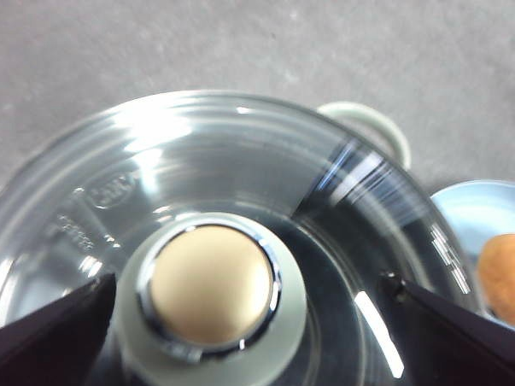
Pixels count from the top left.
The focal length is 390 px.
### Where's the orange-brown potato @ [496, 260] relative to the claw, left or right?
right

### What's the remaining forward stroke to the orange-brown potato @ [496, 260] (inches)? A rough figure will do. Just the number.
6

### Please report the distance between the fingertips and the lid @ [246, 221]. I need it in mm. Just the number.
22

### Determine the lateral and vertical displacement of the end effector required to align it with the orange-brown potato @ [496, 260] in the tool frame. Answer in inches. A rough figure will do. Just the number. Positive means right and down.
[7, 3]

